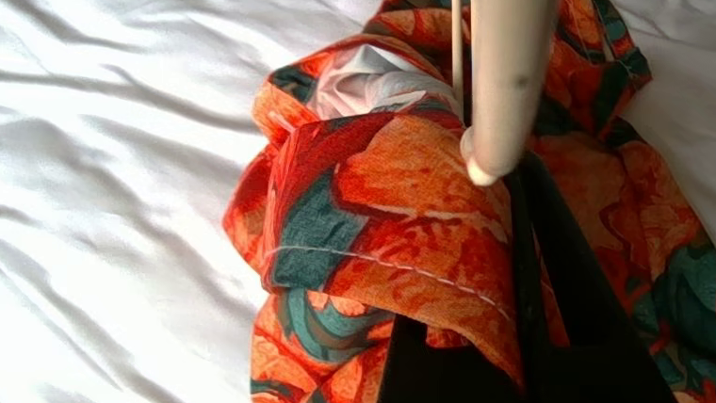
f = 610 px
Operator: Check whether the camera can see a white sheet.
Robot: Yes
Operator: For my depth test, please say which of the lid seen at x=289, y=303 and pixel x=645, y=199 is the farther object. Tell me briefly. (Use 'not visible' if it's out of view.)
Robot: not visible
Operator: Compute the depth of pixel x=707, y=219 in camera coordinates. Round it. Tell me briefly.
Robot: The distance between the lens and pixel x=707, y=219 is 0.37m.
